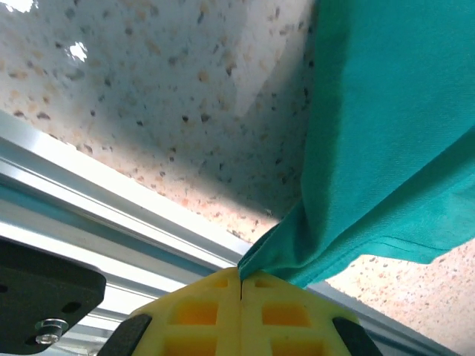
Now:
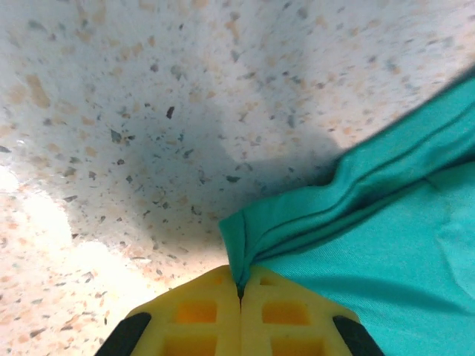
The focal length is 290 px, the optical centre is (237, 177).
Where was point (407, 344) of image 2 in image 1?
out of view
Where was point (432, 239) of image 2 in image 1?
out of view
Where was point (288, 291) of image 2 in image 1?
on the gripper
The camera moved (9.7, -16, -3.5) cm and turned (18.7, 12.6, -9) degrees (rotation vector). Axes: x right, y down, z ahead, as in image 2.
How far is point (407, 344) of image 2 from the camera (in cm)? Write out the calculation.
In image 1: out of view, so can't triangulate
Depth by eye ≈ 14.7 cm
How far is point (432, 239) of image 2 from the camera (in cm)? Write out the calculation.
In image 1: out of view, so can't triangulate
Depth by eye ≈ 12.2 cm
